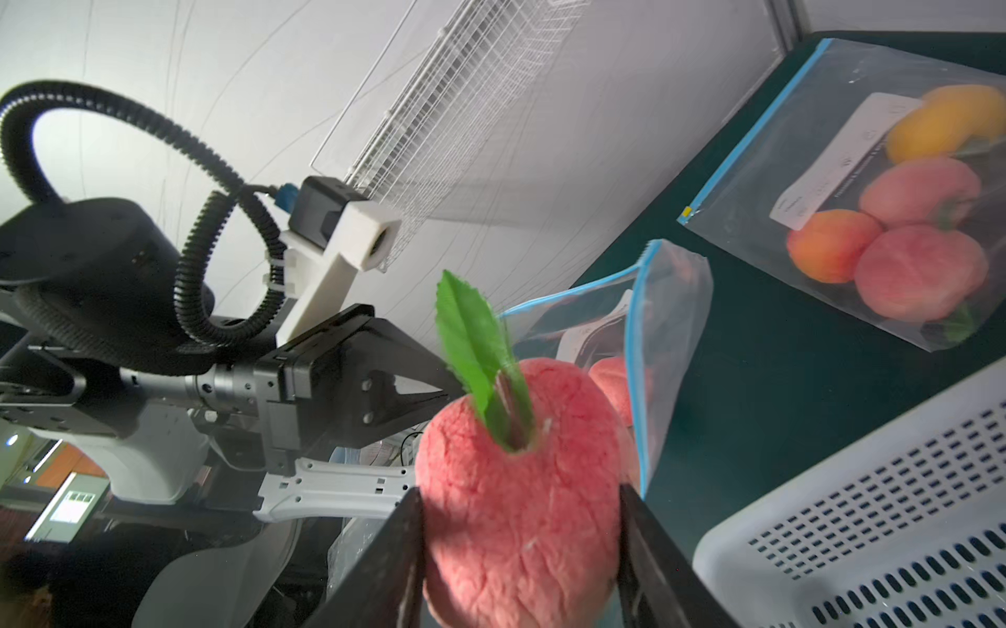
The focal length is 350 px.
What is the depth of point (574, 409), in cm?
8.8
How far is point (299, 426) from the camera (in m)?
0.181
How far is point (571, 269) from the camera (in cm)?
68.3
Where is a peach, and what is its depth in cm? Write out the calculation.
Pixel: (924, 267)
Edge pixels: (911, 322), (930, 225)
Apparent size = √((930 − 911)² + (322 − 225)²) = 99 px
True size ≈ 7.5 cm
Depth = focal length × true size / apparent size = 350 × 7.5 / 99 = 26.5 cm
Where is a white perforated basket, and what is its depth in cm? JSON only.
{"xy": [871, 544], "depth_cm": 26.2}
